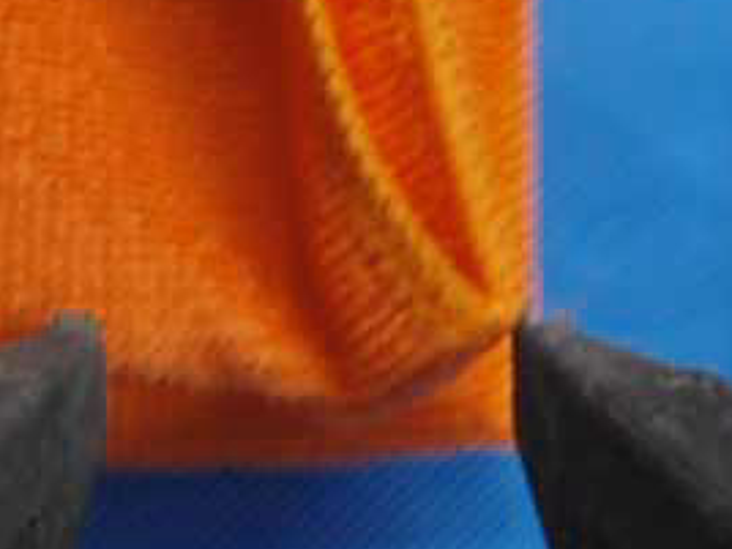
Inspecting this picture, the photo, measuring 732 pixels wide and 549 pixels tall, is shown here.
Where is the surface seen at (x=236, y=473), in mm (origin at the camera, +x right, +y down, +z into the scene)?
(-14, 22, 190)

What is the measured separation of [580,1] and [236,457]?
67mm

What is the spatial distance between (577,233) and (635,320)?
0.46 inches

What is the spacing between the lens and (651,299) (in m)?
0.196

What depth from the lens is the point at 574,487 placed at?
0.139m

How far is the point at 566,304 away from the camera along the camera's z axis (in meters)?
0.195

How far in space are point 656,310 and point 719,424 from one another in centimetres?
7.7

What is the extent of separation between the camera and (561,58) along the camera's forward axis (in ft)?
0.663

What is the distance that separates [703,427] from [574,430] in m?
0.020

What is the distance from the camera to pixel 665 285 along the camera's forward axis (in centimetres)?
19.6

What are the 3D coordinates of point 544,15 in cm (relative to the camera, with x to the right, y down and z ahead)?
(2.1, -3.0, 20.3)

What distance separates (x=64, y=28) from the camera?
18.3cm

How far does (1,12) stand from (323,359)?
5.0cm

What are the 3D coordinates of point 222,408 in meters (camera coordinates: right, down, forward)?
(-0.015, 0.014, 0.185)

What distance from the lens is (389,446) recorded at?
18.8cm

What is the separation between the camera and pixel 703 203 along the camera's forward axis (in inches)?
7.82

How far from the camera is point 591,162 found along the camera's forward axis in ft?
0.654
